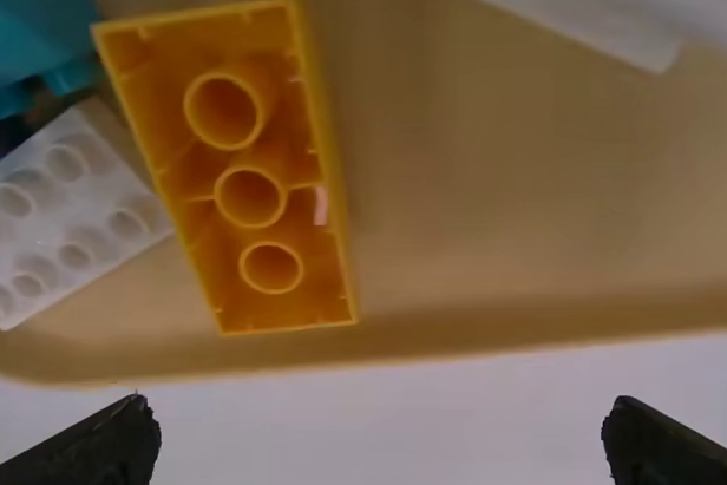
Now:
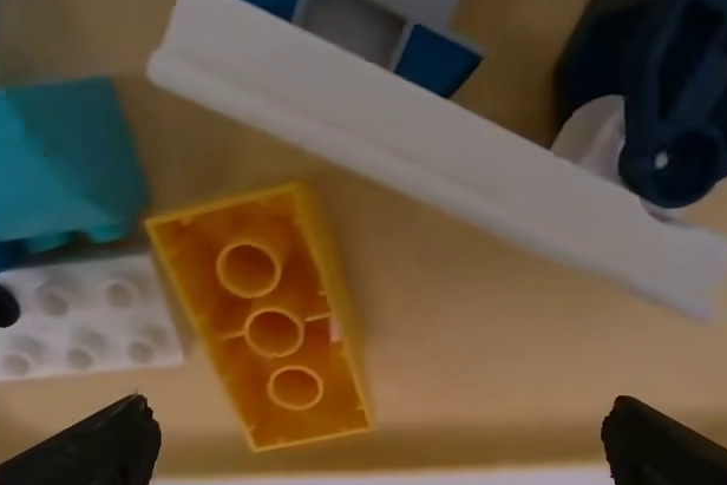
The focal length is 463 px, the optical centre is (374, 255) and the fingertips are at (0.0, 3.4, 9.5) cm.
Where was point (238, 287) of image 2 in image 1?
[210, 135]
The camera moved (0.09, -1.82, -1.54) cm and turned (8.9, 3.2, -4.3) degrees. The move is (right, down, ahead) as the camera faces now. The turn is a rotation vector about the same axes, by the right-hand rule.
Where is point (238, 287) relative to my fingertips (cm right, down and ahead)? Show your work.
Match in image 1: (210, 135)
Lens distortion: small
Corrected for the turn = (210, 135) rotated by (-8.9, -3.2, 4.3) degrees = (192, 195)
Disparity in y = 195 - 287 = -92 px
Pixels from centre = 195 - 255 = -60 px
Depth = (focal length * move down - pixels from centre * move ahead) / disparity = (463 * (-1.82) - (-60) * (-1.54)) / (-92) = (-842.66 - 92.4) / (-92) = -935.06 / (-92) = 10.2 cm
Right of the camera = (x - centre x) * depth / focal length = (238 - 374) * 10.2 / 463 = -3.0 cm
Down from the camera = (y - centre y) * depth / focal length = (287 - 255) * 10.2 / 463 = 0.7 cm
From the fingertips = (right, down, depth) - fingertips = (-3.0, 0.7, 10.2) - (0.0, 3.4, 9.5) = (-3.0, -2.7, 0.7) cm
If I closed now, would that point be between the fingertips? no
